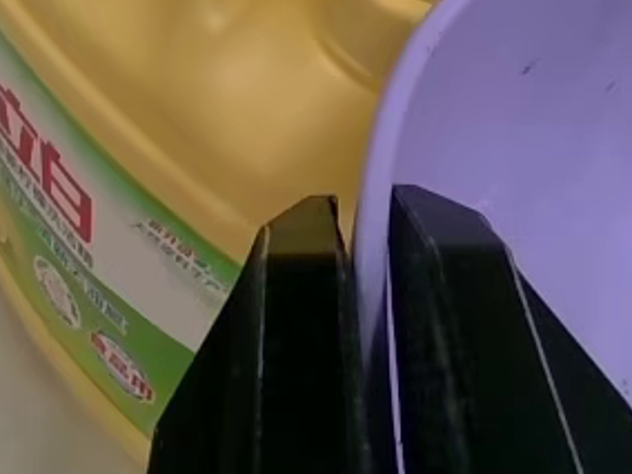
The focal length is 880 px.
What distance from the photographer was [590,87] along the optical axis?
0.132 m

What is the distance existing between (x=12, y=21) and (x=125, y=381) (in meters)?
0.091

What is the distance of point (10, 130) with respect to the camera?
0.189 metres

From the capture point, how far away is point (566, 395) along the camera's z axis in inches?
2.67

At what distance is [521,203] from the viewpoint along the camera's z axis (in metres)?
0.134

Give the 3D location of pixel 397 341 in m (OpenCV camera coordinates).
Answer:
(0.007, 0.009, 0.080)

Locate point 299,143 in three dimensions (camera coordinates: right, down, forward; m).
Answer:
(-0.003, -0.014, 0.134)

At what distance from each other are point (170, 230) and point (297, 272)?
0.279ft

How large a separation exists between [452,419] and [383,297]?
2.0cm

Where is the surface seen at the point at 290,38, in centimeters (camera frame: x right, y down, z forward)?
(-0.4, -3.2, 14.1)

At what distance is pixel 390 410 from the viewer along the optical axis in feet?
0.257

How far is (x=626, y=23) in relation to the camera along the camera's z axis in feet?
0.417

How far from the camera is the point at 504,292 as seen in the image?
74 mm

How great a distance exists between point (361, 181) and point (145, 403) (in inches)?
5.45

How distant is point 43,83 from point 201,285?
51 mm

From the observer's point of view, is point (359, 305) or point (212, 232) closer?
point (359, 305)

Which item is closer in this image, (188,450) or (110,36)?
(188,450)

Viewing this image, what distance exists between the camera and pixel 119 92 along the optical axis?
0.153m

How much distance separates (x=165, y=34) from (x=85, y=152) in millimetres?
34

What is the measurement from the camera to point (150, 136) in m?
0.151
